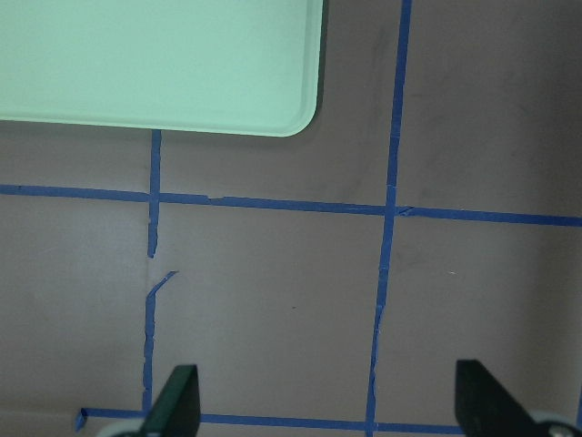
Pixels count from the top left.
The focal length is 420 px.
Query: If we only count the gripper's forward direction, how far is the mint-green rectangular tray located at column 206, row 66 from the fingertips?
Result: Something like 0.273 m.
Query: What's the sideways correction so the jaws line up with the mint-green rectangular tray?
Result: 0.099 m left to line up with the mint-green rectangular tray.
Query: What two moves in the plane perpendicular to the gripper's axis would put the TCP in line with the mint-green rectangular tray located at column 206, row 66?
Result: To center the mint-green rectangular tray located at column 206, row 66 on the tool axis, the gripper moves 0.099 m left and 0.181 m up.
